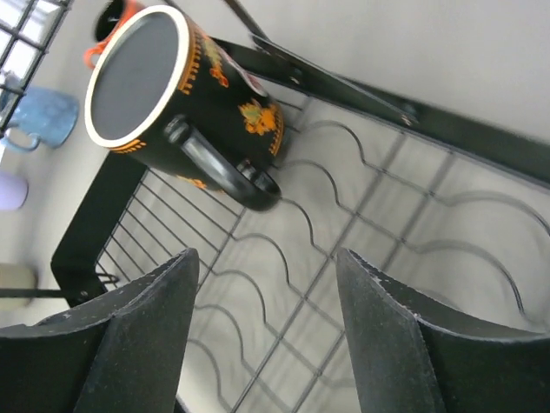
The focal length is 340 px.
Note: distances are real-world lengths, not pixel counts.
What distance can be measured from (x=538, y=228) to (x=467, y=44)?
145 mm

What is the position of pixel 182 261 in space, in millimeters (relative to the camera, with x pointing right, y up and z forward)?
(-34, -20, 124)

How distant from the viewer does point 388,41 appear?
284 mm

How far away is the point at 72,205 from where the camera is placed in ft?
1.614

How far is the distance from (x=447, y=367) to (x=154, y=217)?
1.110ft

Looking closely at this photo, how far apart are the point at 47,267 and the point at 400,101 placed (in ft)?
1.704

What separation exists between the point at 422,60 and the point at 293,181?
0.138 metres

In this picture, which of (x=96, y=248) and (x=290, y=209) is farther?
(x=96, y=248)

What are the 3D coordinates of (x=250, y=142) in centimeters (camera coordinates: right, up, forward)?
(-1.8, 4.8, 25.8)

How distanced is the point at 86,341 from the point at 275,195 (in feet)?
0.590

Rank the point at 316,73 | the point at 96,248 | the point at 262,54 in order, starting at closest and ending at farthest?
the point at 316,73, the point at 262,54, the point at 96,248

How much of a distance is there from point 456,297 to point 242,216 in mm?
172

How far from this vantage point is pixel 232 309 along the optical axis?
0.908 feet

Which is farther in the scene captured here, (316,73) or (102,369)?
(316,73)

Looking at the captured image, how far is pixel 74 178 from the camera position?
0.508 meters

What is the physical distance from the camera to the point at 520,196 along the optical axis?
193mm

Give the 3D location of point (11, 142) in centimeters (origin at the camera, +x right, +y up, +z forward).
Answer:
(-39.7, 9.7, 50.9)

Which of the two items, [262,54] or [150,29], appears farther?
[262,54]

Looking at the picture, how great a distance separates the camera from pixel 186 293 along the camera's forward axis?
0.128m

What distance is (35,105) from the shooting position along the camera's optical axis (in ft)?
1.681

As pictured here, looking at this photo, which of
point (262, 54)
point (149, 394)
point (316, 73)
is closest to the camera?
point (149, 394)

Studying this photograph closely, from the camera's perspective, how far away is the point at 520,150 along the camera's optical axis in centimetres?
17.3

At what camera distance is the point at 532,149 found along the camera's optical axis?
0.544 ft
